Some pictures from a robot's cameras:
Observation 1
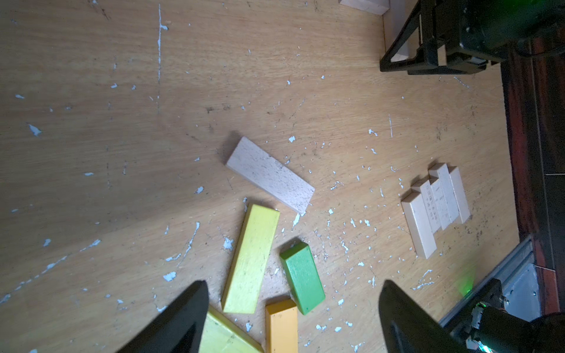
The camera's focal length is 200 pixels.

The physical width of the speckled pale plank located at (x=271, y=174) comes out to 29mm.
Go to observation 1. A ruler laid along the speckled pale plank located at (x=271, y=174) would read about 89mm.
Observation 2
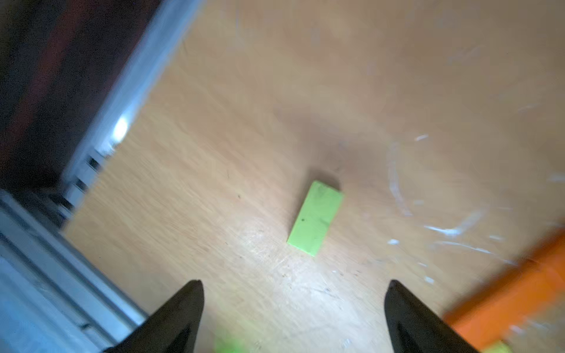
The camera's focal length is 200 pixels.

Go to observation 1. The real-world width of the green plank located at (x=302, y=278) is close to 32mm.
